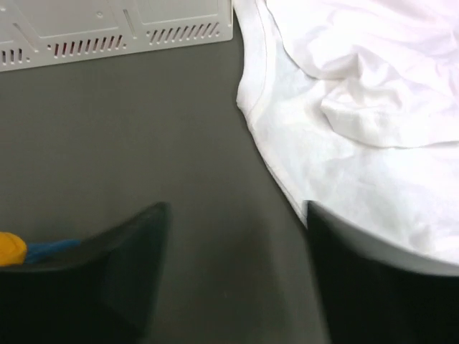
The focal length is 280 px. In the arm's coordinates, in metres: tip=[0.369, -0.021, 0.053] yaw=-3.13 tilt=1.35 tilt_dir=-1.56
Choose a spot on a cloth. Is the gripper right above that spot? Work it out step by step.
Cloth: at (345, 87)
Going straight down, the gripper lands at: (236, 227)
Offset right in the picture ≈ 0.079 m
Offset up in the picture ≈ 0.097 m
Picture right, in the arm's axes = (cos(yaw), sin(yaw)) = (cos(-3.13), sin(-3.13)) = (-1.000, -0.012)
Picture up, in the arm's axes = (-sin(yaw), cos(yaw)) = (0.012, -1.000)
Move = offset right × picture right + offset up × picture up = 0.079 × (-1.000, -0.012) + 0.097 × (0.012, -1.000) = (-0.078, -0.098) m
Target = tip + move = (0.369, -0.021) + (-0.078, -0.098) = (0.291, -0.119) m
Distance to move = √((-0.078)² + (-0.098)²) = 0.125 m
Lined up (within 0.02 m)? 0.125 ≥ 0.02, so no
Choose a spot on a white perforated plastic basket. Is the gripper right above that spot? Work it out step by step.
White perforated plastic basket: at (44, 32)
Going straight down, the gripper lands at: (236, 227)
Offset right in the picture ≈ -0.147 m
Offset up in the picture ≈ 0.141 m
Picture right, in the arm's axes = (cos(yaw), sin(yaw)) = (cos(-3.13), sin(-3.13)) = (-1.000, -0.012)
Picture up, in the arm's axes = (-sin(yaw), cos(yaw)) = (0.012, -1.000)
Move = offset right × picture right + offset up × picture up = -0.147 × (-1.000, -0.012) + 0.141 × (0.012, -1.000) = (0.149, -0.139) m
Target = tip + move = (0.369, -0.021) + (0.149, -0.139) = (0.518, -0.160) m
Distance to move = √(0.149² + (-0.139)²) = 0.204 m
Lined up (within 0.02 m)? 0.204 ≥ 0.02, so no
